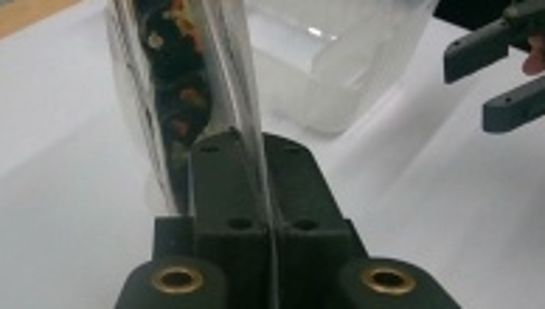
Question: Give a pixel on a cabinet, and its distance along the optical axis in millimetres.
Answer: The camera can't see the cabinet from here.

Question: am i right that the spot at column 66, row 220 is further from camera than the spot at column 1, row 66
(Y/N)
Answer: N

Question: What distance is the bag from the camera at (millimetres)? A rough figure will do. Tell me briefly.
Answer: Looks like 161 mm.

